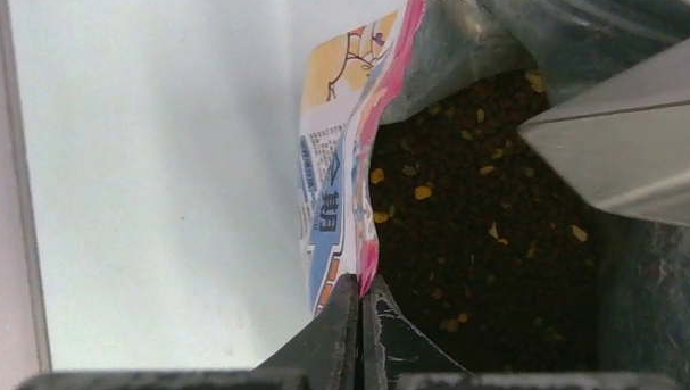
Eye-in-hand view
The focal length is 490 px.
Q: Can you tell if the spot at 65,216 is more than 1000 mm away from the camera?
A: no
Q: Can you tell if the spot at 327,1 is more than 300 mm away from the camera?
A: yes
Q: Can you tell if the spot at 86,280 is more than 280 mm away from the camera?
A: yes
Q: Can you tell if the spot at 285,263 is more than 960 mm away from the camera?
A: no
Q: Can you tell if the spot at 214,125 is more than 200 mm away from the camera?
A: yes
